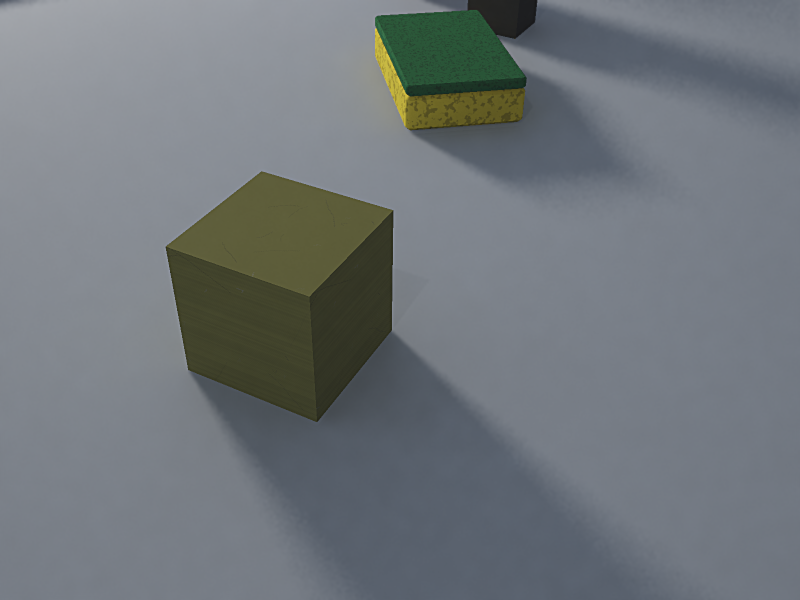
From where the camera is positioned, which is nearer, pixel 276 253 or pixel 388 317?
pixel 276 253

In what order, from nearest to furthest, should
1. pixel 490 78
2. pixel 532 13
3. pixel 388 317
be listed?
pixel 388 317
pixel 490 78
pixel 532 13

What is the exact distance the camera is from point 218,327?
0.958 feet

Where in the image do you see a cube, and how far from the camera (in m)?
[284,291], 0.266 m

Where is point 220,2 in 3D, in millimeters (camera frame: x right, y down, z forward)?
(-123, -203, 599)

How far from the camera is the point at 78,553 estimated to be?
0.834ft

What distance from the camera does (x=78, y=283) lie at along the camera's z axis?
1.159ft

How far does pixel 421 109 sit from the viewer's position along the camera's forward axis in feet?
1.479

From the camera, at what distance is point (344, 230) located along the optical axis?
0.951ft

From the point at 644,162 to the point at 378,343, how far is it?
0.627ft

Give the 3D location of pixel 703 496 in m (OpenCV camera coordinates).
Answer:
(0.095, 0.061, 0.274)

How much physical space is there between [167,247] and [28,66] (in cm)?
29.8

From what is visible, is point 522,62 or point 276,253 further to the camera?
point 522,62

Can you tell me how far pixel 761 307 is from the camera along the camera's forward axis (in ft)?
1.143

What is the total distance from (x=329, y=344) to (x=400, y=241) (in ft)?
0.344

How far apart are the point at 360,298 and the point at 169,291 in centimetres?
9.5

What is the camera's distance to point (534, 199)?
408mm

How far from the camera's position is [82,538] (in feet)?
0.847
